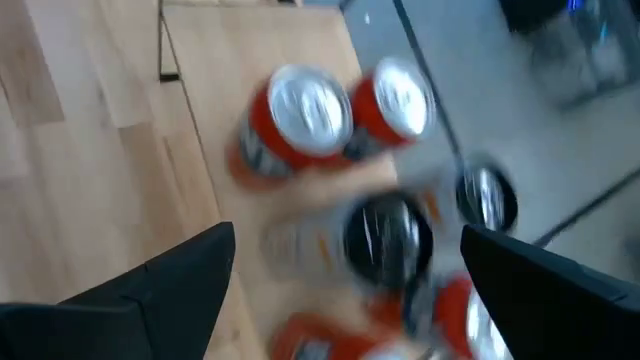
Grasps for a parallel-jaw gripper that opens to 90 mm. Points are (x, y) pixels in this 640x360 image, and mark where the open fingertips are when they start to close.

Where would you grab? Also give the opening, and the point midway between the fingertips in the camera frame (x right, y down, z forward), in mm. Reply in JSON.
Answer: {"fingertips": [[354, 177], [364, 311]], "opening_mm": 77, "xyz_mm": [19, 35, 187]}

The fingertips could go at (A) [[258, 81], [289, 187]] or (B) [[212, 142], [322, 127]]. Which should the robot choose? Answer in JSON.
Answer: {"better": "A", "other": "finger_hits_object"}

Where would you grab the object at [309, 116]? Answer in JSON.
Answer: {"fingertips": [[258, 75], [346, 155]]}

